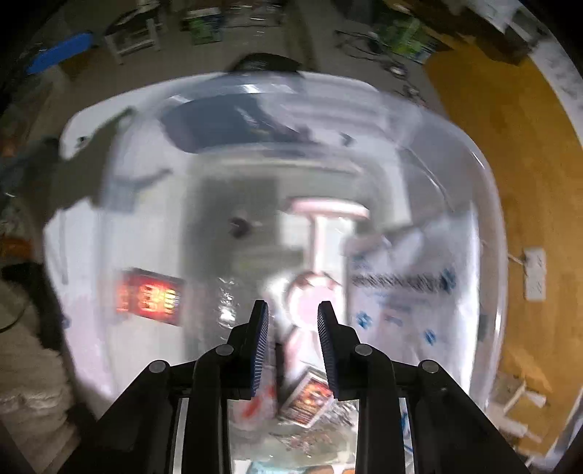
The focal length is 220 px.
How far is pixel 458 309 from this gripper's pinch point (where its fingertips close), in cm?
12.7

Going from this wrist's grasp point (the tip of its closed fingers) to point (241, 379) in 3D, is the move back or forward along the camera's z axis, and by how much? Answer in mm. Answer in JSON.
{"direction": "back", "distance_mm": 64}

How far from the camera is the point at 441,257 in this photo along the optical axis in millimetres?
155

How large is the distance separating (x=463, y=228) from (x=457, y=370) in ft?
0.39

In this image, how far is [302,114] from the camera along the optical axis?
0.434 ft

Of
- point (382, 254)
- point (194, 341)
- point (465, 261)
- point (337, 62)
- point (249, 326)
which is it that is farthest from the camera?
point (337, 62)

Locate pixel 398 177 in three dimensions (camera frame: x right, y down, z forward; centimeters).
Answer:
(17.9, -12.5, 34.3)

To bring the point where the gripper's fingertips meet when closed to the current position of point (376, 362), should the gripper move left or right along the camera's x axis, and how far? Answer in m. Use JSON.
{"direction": "right", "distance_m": 0.027}

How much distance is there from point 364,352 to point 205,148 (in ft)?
1.08

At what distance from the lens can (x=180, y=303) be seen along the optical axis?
0.899 feet

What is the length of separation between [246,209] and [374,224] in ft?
0.62

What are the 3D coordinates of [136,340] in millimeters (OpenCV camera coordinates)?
(-236, 134, 255)

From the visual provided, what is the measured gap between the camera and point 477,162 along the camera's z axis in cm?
12.6

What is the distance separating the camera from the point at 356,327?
0.906 ft

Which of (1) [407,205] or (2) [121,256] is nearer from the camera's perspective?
(2) [121,256]

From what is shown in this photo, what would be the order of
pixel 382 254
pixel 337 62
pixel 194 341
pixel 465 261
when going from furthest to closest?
pixel 337 62 > pixel 194 341 > pixel 382 254 > pixel 465 261

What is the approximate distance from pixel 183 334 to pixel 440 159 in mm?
362

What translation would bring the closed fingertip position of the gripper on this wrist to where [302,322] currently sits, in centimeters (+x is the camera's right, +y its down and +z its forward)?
(1.0, 5.5, 14.5)

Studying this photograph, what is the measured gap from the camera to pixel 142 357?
0.832 feet

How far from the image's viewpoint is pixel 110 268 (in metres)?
0.26

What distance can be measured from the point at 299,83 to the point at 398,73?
922 mm

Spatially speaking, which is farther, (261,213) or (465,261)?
(261,213)

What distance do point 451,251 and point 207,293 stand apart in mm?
281

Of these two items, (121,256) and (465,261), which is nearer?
(465,261)

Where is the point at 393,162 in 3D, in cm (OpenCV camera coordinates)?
(17.5, -15.4, 34.6)

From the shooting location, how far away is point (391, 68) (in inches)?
24.57

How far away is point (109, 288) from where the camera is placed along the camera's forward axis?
0.832 ft
